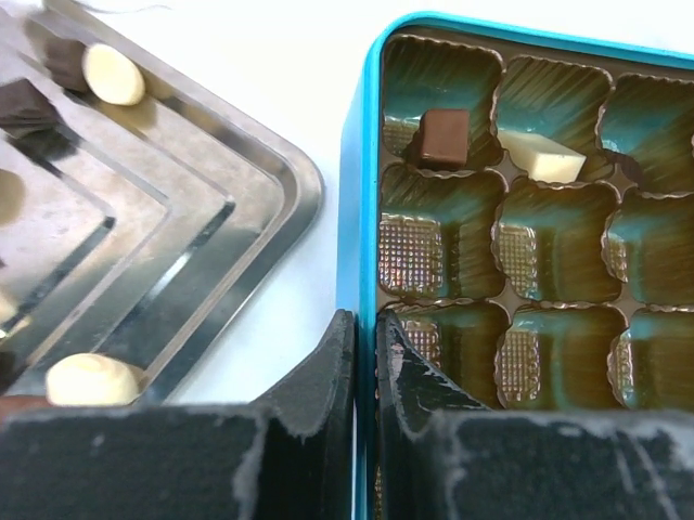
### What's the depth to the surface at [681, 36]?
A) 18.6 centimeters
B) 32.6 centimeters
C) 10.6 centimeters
B)

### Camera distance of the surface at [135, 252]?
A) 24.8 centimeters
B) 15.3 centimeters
A)

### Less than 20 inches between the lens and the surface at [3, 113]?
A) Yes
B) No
A)

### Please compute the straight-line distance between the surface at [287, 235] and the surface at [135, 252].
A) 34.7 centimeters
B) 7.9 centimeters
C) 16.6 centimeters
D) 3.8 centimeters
B)

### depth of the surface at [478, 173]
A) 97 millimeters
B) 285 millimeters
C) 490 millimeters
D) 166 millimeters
D)

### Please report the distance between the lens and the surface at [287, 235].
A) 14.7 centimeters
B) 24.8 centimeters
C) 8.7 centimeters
B)

